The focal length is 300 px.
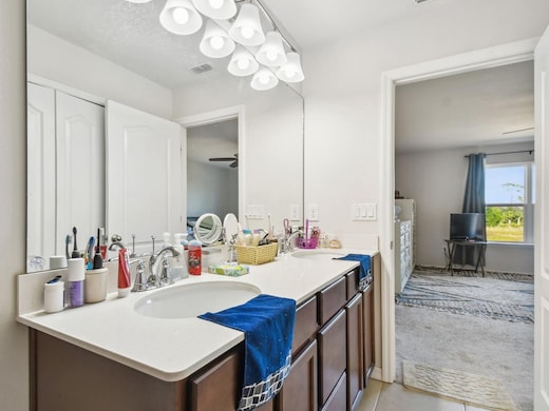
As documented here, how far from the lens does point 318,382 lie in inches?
44.5

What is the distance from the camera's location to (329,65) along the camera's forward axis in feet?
7.38

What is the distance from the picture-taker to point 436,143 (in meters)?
5.48

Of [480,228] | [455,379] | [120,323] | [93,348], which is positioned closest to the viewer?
[93,348]

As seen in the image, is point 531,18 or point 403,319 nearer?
point 531,18

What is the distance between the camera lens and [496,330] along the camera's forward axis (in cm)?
293

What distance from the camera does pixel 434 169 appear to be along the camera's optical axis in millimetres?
6049

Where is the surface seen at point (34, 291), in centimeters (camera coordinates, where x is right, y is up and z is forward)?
(-68, -24, 82)

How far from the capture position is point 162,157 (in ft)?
4.21

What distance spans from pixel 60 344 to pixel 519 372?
2.78 metres

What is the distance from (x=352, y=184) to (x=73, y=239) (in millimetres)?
1707

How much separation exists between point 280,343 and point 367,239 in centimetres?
142

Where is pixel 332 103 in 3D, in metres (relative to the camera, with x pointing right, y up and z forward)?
(0.42, 0.74, 2.23)

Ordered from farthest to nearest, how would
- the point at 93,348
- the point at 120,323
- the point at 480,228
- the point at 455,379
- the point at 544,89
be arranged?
the point at 480,228 > the point at 455,379 > the point at 544,89 > the point at 120,323 > the point at 93,348

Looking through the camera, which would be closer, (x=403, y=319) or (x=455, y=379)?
(x=455, y=379)

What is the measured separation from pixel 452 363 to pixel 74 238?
261cm

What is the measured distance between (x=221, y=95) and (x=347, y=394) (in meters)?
1.65

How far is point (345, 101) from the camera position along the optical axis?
218 cm

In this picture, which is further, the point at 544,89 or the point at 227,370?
the point at 544,89

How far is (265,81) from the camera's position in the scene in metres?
1.95

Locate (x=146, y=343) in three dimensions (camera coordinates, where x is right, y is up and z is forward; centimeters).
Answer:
(-28, -30, 63)

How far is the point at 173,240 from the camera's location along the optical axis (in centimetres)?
129

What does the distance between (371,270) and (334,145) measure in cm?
92
